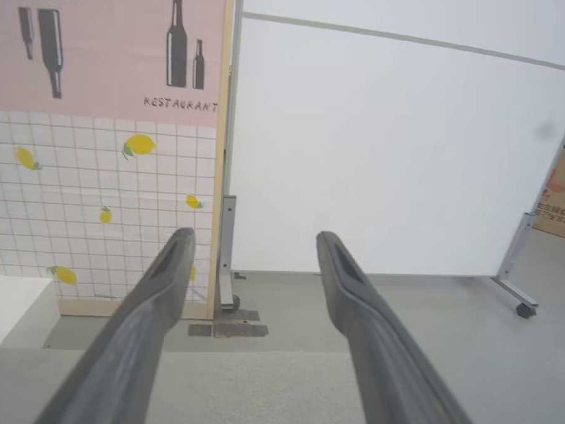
Q: What depth does the camera see the surface at (421, 254) at? Tell me briefly.
A: Its depth is about 48 inches.
Q: Checking: how far is the surface at (100, 221) from my camera right now? Tell me briefly.
A: Its depth is about 31 inches.
Q: What's the difference between how far the surface at (316, 45) is and how far the surface at (415, 372) is from the camera? Tell me briefly.
A: 31 inches more distance.
Q: how much further is the surface at (557, 312) than the surface at (292, 144) from the cam
Tell me briefly.
A: About 10 inches.
Q: What is the depth value of the surface at (420, 181)? Tell me briefly.
A: Maybe 43 inches.
